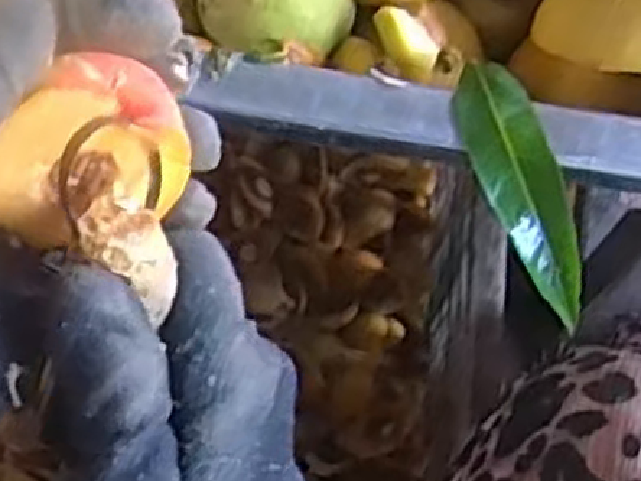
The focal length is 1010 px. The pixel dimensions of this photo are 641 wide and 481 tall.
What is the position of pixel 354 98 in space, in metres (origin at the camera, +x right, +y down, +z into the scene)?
(0.011, -0.047, 0.346)

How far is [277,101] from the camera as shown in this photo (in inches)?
13.61

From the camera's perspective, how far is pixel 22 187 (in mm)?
275

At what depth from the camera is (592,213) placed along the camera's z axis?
0.674 meters

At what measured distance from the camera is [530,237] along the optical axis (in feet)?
1.115

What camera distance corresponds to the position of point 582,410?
1.153 ft

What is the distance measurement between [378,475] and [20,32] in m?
0.381

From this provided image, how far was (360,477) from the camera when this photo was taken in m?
0.569

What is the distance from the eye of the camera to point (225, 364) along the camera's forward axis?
10.34 inches

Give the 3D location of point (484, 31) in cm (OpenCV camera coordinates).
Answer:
(6.2, -7.9, 39.1)

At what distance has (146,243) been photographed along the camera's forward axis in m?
0.267

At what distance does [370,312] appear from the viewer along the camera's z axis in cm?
61.8

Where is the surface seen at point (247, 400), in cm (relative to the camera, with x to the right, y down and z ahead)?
(-1.9, 4.2, 26.3)

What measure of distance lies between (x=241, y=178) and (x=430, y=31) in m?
0.290
